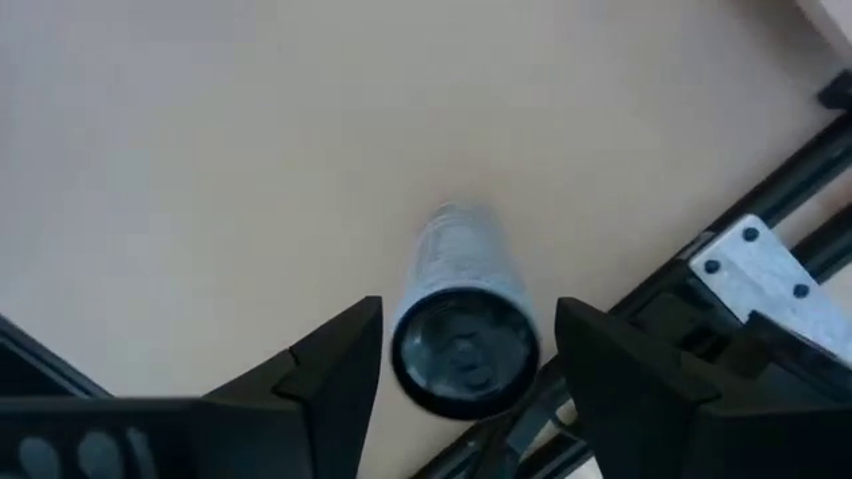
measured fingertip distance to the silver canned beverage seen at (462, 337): 3.6 cm
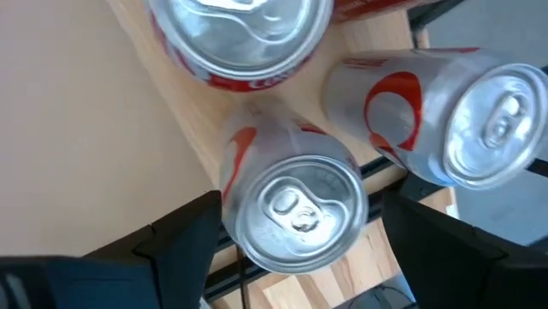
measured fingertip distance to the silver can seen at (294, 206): 0.5 cm
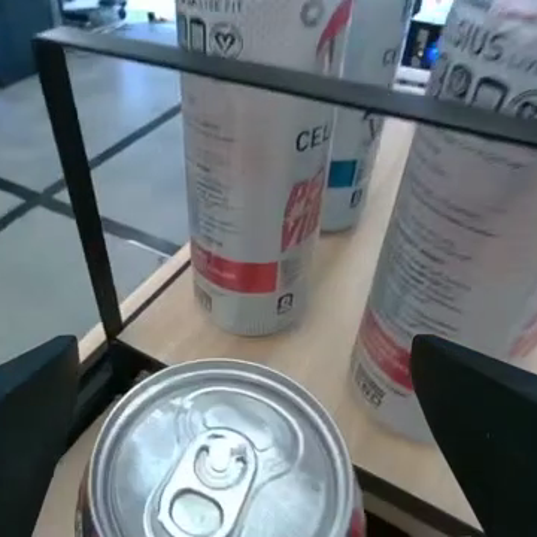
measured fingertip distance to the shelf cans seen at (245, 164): 8.2 cm
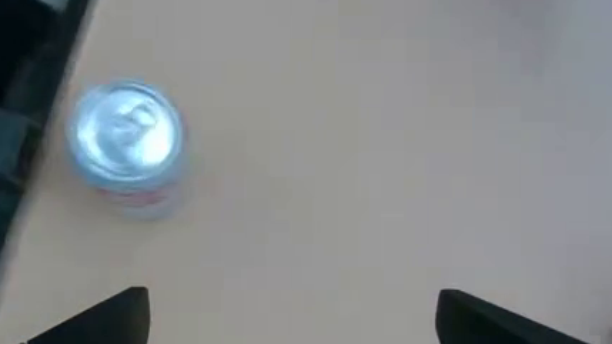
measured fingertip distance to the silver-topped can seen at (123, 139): 15.9 cm
